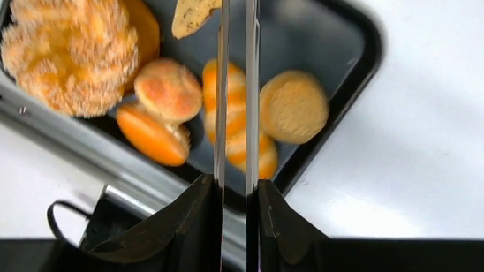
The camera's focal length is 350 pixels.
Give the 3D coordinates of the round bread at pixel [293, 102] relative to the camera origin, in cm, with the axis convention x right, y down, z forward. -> (4.0, -3.9, 31.2)
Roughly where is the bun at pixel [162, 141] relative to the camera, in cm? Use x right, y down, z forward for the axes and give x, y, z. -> (-8.4, -0.4, 33.6)
